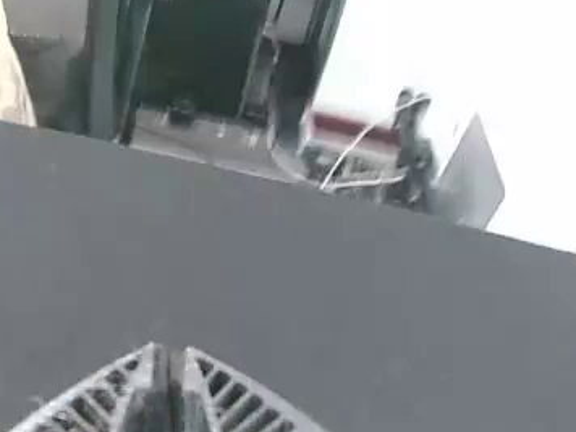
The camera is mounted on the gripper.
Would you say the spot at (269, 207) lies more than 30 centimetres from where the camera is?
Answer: Yep.
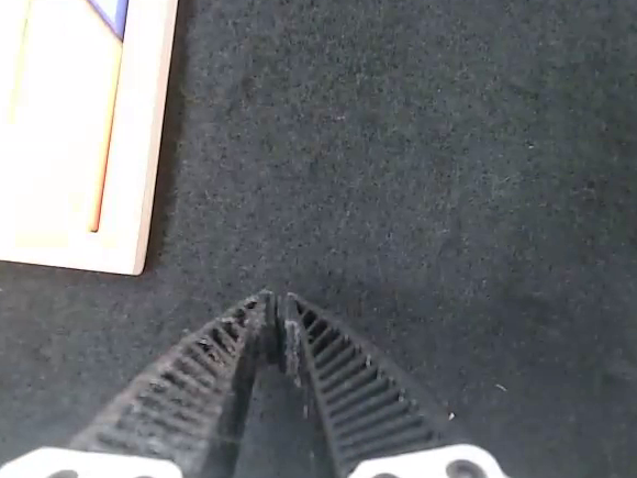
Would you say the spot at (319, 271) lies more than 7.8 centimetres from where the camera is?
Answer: Yep.
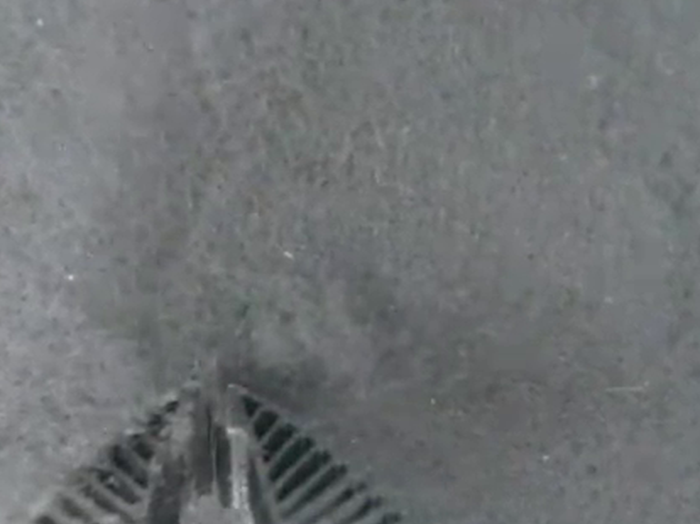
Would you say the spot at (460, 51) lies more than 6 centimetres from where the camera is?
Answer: Yep.
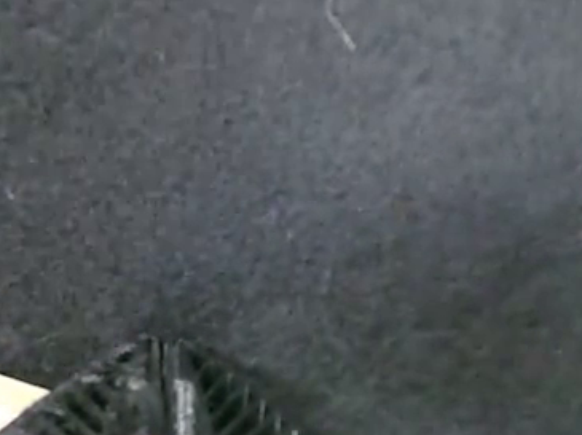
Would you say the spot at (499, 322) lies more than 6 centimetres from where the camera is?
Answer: Yep.
